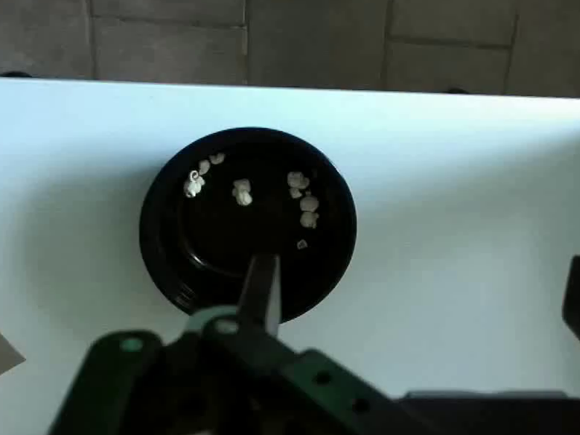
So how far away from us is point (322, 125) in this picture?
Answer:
0.476m
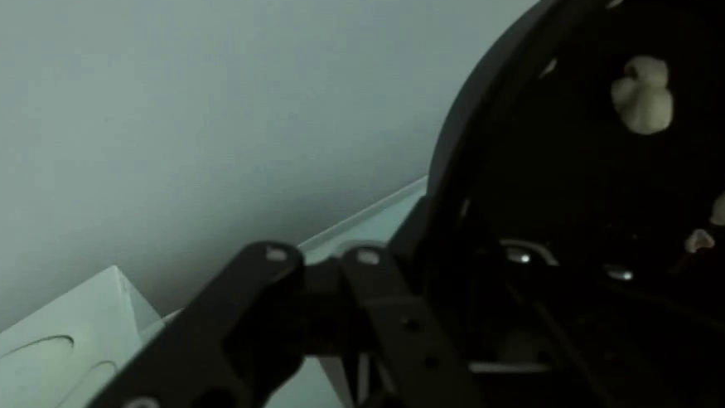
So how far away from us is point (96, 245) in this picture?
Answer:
0.220m
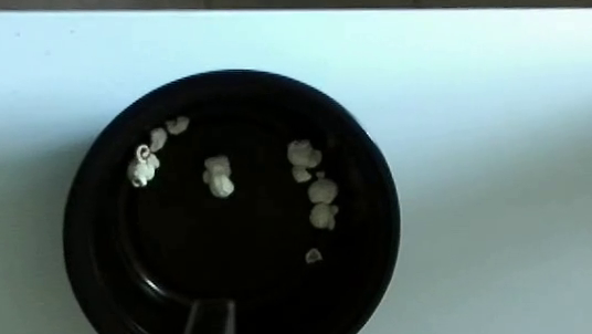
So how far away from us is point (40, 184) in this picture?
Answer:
0.456m
